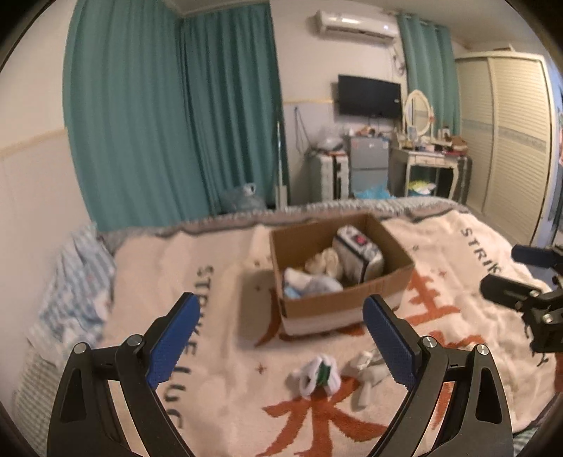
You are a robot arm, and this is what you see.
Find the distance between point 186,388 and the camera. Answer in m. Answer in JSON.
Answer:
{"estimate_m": 0.26}
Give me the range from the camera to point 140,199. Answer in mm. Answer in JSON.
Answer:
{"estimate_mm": 1056}
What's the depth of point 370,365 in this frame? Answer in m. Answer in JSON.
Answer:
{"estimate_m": 0.25}
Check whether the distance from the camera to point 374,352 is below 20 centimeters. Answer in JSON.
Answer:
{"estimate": false}
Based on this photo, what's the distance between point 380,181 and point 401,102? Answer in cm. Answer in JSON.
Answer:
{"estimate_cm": 98}
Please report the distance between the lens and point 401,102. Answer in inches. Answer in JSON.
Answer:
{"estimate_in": 67}
